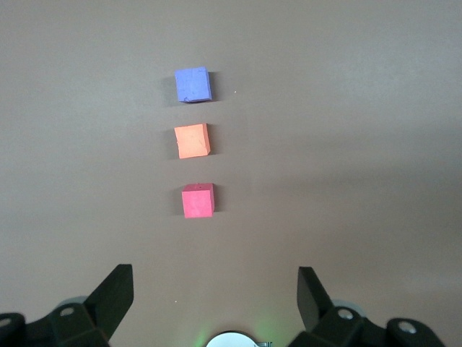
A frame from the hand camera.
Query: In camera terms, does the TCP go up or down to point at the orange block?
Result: up
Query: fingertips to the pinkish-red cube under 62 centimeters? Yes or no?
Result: yes
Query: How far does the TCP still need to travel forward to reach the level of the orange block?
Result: 40.8 centimeters
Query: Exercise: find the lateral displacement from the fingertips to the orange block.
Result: left 7.1 centimeters
